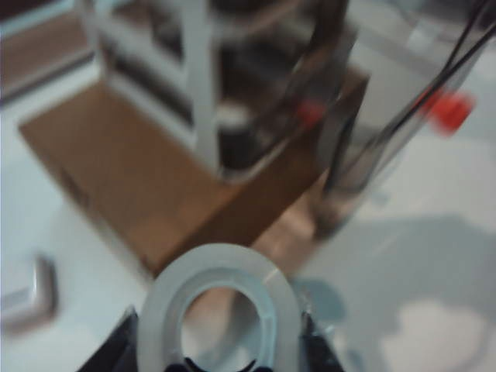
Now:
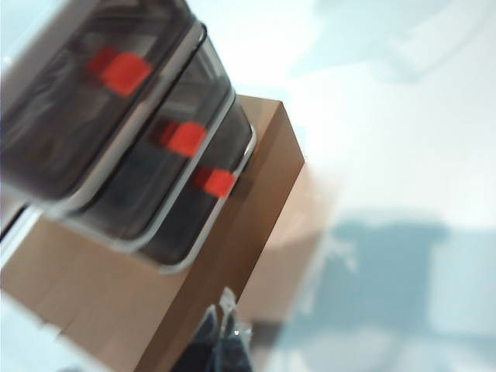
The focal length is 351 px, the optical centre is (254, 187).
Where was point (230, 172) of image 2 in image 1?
[314, 111]
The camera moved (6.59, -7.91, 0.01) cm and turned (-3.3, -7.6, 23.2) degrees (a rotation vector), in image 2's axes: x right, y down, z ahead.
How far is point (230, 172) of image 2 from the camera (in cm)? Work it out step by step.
Same point in image 1: (314, 111)
Lens distortion: small
With the camera's turn undone = (314, 111) rotated by (3.3, 7.6, -23.2) degrees = (322, 60)
Parallax in y = 60 - 172 = -112 px
Pixels from centre = 60 - 187 = -127 px
Depth = (focal length * move down - pixels from centre * move ahead) / parallax = (351 * (-7.91) - (-127) * 0.01) / (-112) = (-2776.41 - (-1.27)) / (-112) = -2775.14 / (-112) = 24.8 cm
